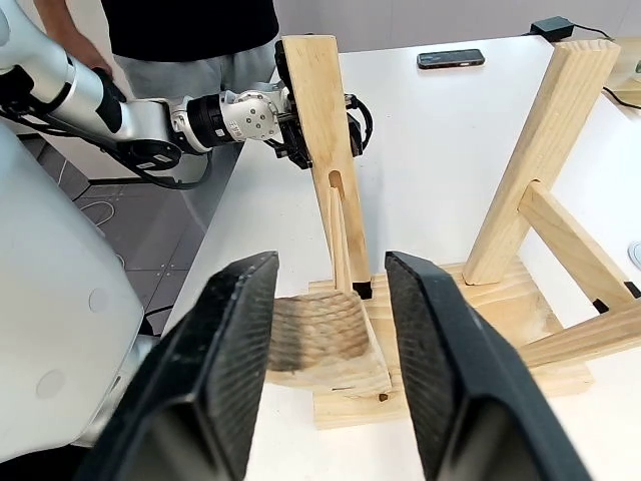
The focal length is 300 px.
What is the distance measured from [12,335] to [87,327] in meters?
0.054

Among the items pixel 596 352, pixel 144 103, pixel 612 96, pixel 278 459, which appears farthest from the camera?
pixel 612 96

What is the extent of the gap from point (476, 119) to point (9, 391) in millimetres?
640

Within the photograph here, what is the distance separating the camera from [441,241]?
0.372 metres

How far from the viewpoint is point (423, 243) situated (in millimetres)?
374

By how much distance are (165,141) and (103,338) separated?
222 mm

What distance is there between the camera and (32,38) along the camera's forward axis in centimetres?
25.2

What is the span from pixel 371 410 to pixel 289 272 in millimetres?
178

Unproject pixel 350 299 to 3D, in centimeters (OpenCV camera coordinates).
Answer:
(0.8, 2.0, 11.5)

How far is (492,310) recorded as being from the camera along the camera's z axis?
0.306 metres

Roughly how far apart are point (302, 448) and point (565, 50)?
327 millimetres

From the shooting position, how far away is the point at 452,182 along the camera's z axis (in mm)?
432

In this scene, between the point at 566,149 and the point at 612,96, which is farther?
the point at 612,96

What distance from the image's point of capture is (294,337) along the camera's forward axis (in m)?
0.106

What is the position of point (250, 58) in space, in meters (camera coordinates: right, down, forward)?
(-0.201, -0.482, 0.780)

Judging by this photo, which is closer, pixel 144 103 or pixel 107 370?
pixel 107 370

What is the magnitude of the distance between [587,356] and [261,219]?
376 millimetres

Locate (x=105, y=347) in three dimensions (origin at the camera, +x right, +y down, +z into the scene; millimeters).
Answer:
(-193, 86, 262)

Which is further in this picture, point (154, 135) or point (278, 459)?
point (154, 135)

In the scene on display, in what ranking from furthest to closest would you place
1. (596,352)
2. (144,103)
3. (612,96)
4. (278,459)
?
(612,96) > (144,103) > (278,459) > (596,352)

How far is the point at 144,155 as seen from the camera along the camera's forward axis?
36.0 cm

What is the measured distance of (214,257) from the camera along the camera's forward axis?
407 millimetres

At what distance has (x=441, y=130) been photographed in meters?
0.514
